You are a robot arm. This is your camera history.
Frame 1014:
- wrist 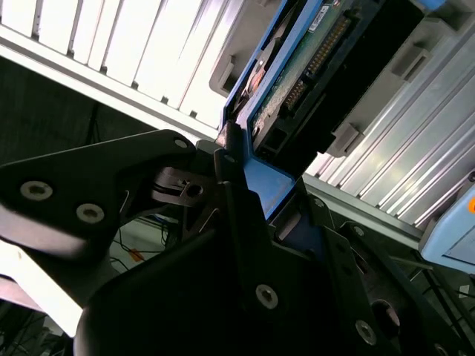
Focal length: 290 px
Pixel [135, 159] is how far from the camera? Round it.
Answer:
4 inches
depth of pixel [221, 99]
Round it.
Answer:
15 inches
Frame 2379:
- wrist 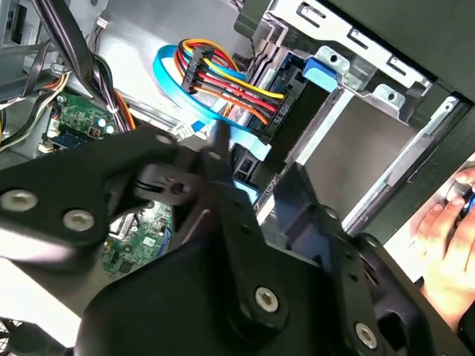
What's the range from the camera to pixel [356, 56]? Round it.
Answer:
5 inches
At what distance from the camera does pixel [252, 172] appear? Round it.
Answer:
7 inches
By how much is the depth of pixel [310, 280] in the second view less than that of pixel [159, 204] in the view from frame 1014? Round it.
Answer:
1 inch
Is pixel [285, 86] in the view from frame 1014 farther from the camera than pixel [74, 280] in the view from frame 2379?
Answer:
yes
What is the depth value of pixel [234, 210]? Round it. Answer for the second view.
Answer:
3 inches
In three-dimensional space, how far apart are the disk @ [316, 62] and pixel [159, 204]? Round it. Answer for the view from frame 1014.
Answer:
3 inches
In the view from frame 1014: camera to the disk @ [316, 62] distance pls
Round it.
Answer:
4 inches
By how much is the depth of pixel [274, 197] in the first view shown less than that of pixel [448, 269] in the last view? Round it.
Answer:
8 inches
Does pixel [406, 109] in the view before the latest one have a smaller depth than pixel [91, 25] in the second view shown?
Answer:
no
